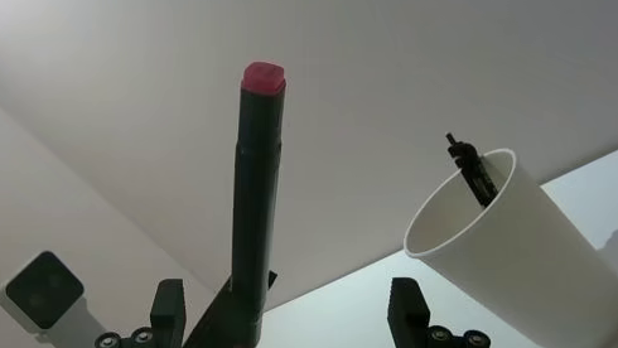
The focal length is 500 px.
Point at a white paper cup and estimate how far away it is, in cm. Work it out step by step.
Location: (512, 254)
Endpoints: (478, 302), (572, 223)
Apparent size = √((572 - 478)² + (302 - 223)²) = 123 px
Real size ≈ 6.9 cm
Depth = focal length × real size / apparent size = 500 × 6.9 / 123 = 28.0 cm
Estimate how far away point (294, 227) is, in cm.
76.1
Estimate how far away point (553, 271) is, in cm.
27.2
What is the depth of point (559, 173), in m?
0.47
